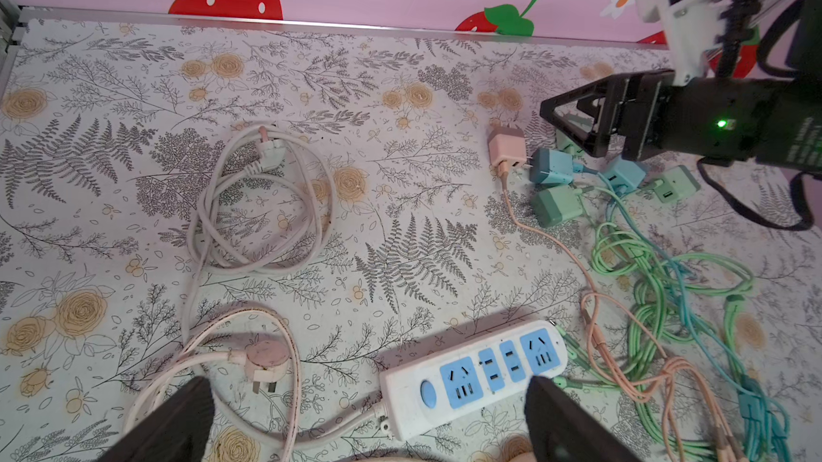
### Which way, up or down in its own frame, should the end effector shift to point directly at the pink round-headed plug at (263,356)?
Down

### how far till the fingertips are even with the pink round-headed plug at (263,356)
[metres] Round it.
0.13 metres

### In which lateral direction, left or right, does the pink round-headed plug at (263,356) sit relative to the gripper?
Left

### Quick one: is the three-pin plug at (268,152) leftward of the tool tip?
Yes

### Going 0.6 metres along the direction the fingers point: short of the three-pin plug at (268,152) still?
No

